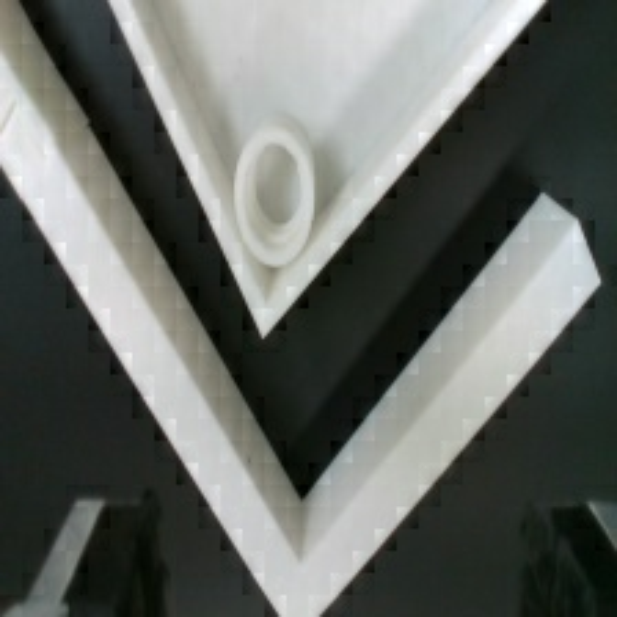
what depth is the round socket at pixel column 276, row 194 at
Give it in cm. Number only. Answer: 20.1
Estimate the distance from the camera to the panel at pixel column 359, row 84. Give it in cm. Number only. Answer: 19.1
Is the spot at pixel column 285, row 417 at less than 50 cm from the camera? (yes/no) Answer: Yes.
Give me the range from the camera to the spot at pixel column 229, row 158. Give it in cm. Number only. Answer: 19.6
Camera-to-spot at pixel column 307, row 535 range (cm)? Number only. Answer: 21.9
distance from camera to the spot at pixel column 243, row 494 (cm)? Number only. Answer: 20.5
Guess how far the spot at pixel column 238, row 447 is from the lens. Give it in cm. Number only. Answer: 20.4
